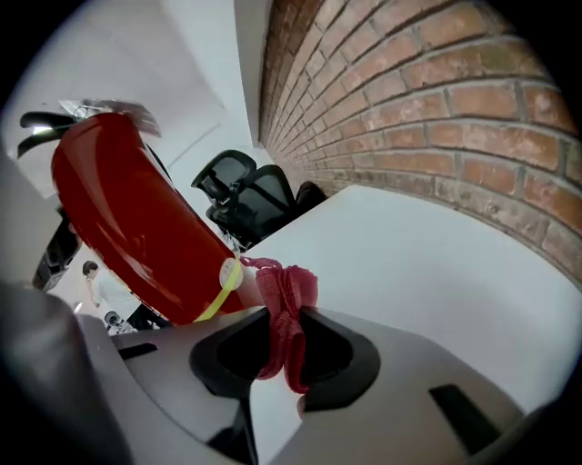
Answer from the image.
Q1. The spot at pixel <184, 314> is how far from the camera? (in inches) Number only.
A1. 4.4

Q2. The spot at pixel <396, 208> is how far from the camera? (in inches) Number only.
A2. 11.4

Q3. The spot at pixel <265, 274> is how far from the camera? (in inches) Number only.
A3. 4.1

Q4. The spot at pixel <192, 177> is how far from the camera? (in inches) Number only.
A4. 79.4

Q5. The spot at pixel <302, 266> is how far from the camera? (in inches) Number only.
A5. 12.8

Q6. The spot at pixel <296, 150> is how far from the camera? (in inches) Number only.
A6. 35.0

